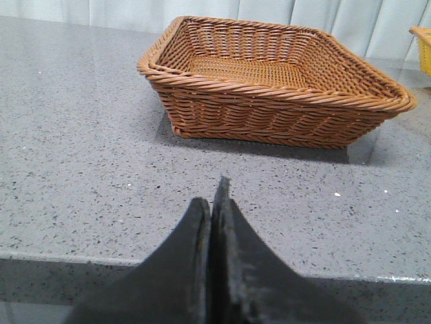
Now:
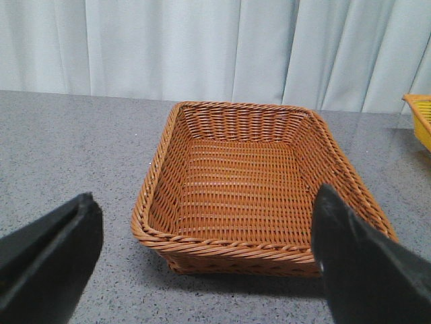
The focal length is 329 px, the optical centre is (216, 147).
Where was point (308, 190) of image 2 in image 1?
hidden
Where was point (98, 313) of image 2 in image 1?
[100, 155]
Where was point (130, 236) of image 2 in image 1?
[132, 112]
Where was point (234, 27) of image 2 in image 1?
out of view
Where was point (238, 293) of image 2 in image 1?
[245, 153]
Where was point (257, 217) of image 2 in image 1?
hidden
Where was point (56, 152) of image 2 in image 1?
[54, 56]
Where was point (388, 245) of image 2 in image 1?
on the gripper
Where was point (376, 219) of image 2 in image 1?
[391, 85]
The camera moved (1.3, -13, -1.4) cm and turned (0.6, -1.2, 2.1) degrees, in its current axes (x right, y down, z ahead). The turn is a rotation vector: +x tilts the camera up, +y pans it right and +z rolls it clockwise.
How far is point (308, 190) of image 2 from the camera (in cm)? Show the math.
Same point in image 1: hidden, so can't triangulate
Depth ≈ 44.7 cm
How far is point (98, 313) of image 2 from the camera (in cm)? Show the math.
Same point in image 1: (100, 155)
Lens distortion: small
Corrected for the turn = (100, 155) rotated by (-0.6, 1.2, -2.1) degrees = (108, 162)
Parallax in y = 162 − 313 = -151 px
Pixels from centre = 162 − 147 = 15 px
Depth = (focal length × move down − pixels from centre × move ahead) ÷ parallax = (329 × (-13) − 15 × (-1.4)) ÷ (-151) = (-4277 − (-21)) ÷ (-151) = -4256 ÷ (-151) = 28.2 cm
